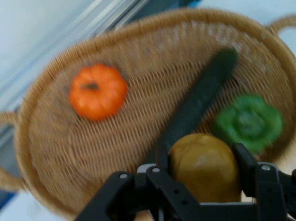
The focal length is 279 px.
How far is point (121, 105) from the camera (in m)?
0.419
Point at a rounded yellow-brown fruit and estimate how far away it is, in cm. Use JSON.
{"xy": [203, 166], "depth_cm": 15.3}
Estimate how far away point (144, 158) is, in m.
0.382
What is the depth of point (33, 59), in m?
0.509
